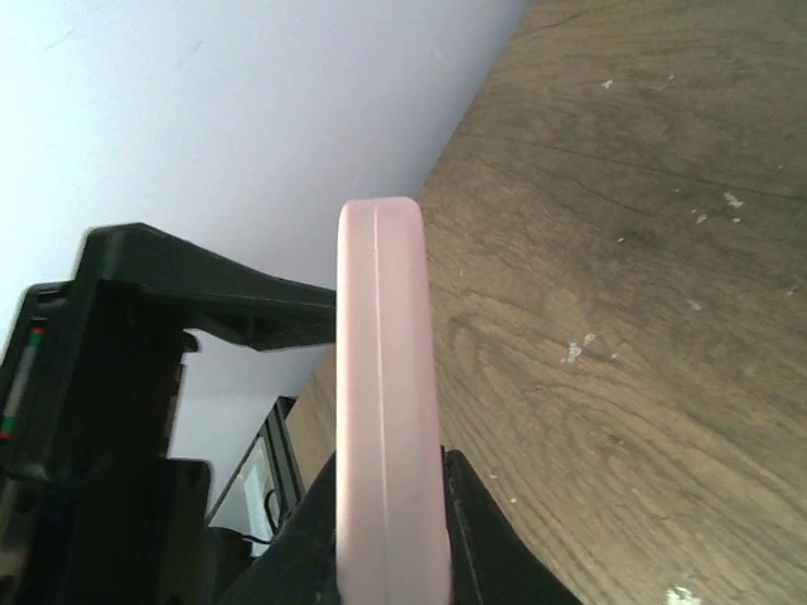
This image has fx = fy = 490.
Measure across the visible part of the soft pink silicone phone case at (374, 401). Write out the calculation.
True size: about 1.4 cm
Edges: (337, 401), (435, 401)
Size in pixels = 435 - 337 = 98 px
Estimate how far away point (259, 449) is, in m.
0.750
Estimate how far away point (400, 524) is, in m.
0.061
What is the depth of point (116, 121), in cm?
54.6
